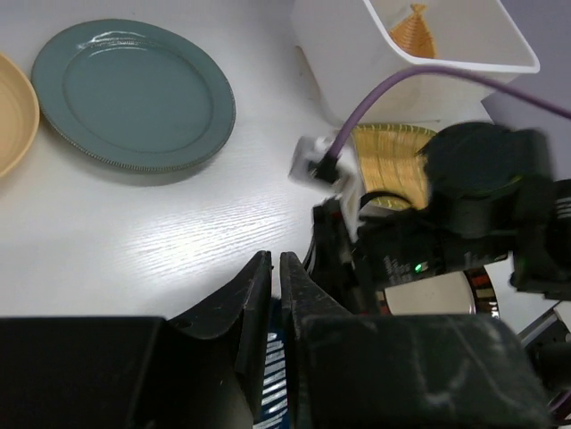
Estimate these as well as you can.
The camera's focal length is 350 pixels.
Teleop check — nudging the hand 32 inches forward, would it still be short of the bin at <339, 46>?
No

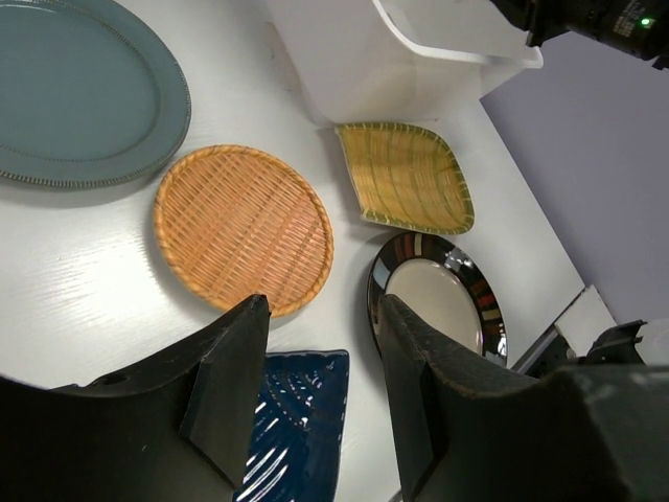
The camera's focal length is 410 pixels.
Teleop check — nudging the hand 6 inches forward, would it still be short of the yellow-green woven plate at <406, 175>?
Yes

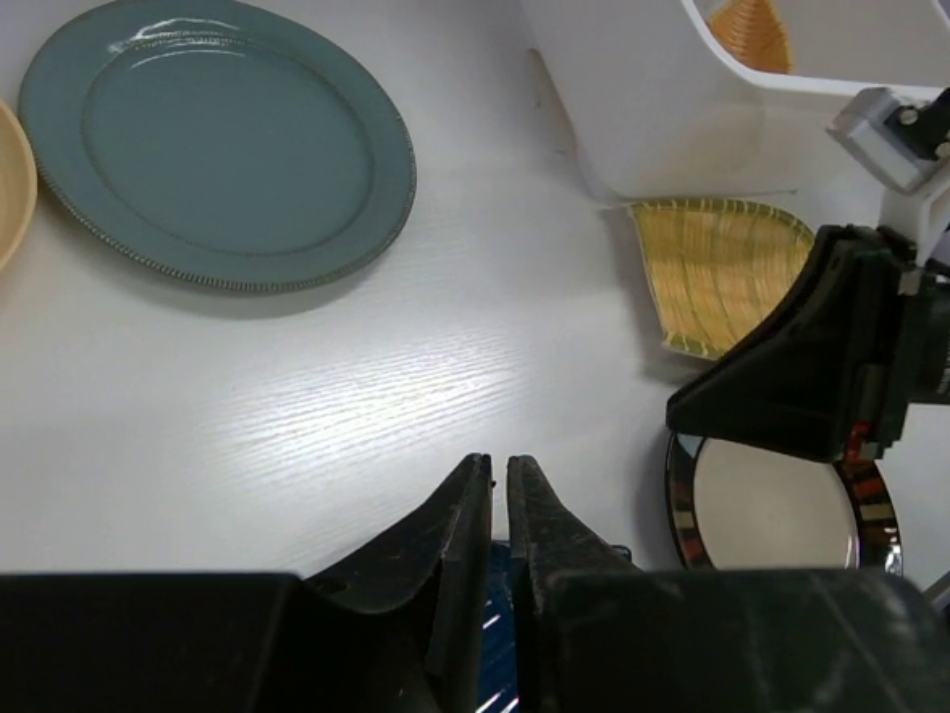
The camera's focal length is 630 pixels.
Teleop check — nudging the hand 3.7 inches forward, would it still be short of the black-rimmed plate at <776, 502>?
Yes

